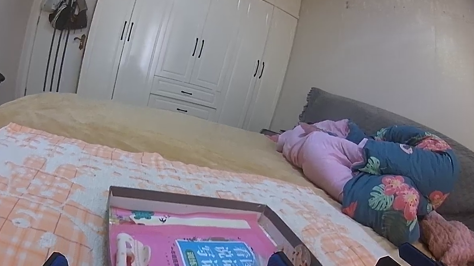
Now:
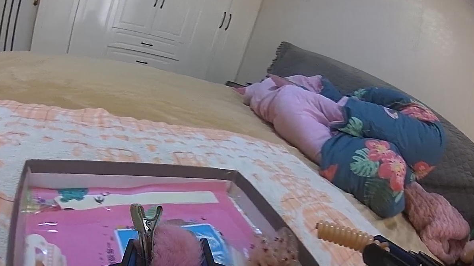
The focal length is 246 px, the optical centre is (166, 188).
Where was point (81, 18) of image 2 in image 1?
[125, 64]
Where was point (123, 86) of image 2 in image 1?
[170, 134]
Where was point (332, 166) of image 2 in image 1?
[352, 203]
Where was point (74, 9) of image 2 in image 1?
[118, 56]
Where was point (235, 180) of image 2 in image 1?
[264, 212]
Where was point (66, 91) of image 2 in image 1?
[123, 136]
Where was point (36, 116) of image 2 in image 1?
[103, 155]
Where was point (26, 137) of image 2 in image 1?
[99, 171]
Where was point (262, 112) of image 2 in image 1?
[292, 158]
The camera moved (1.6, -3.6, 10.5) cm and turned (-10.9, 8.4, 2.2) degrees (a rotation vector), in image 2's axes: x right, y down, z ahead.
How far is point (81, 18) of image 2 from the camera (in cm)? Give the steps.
Match in image 1: (125, 64)
Lens distortion: too large to triangulate
Depth by eye ≈ 188.0 cm
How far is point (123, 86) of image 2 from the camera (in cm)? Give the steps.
Match in image 1: (170, 134)
Lens distortion: too large to triangulate
Depth by eye ≈ 79.1 cm
